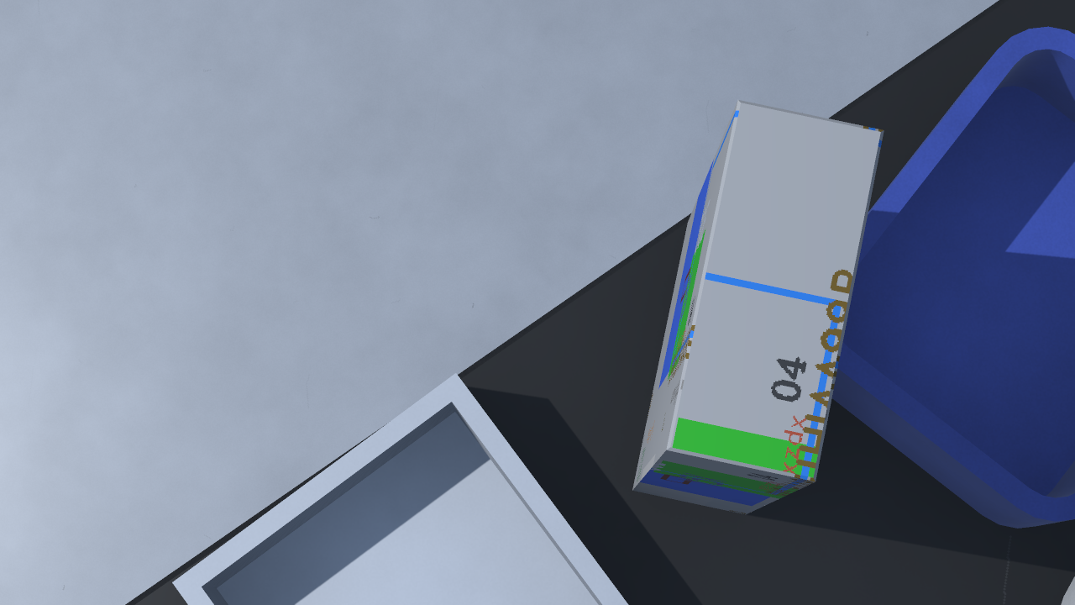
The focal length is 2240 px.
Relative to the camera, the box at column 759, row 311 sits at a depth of 54.3 cm.
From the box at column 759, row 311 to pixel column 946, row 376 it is 18.8 cm.
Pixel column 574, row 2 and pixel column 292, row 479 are 34.2 cm apart.
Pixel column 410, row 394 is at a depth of 136.0 cm.
